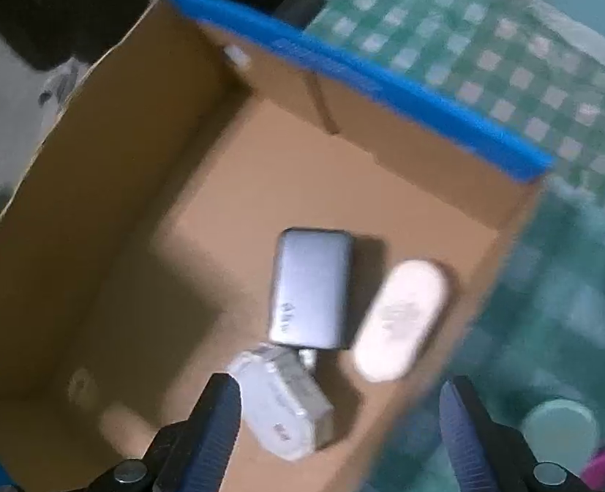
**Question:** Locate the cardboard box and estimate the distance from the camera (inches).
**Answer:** (x=123, y=266), 12.3 in

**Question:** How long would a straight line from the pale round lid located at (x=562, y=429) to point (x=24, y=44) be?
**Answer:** Approximately 40.4 in.

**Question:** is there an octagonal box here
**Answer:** Yes.

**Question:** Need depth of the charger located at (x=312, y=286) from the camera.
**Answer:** Approximately 9.4 in.

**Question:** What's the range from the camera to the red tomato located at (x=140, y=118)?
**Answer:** Not found.

